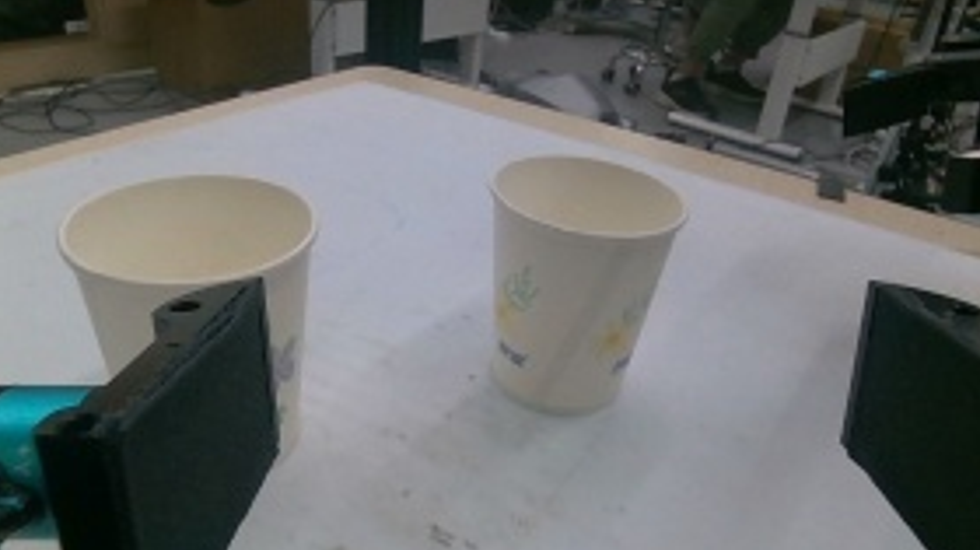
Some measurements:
Q1. Which horizontal direction does the single cup @ (187, 236) take toward the flower-printed cup @ (586, 278) in this image, right or left?
A1. right

Q2. In terms of width, is the flower-printed cup @ (586, 278) smaller than 4.3 cm? Answer yes or no.
A2. no

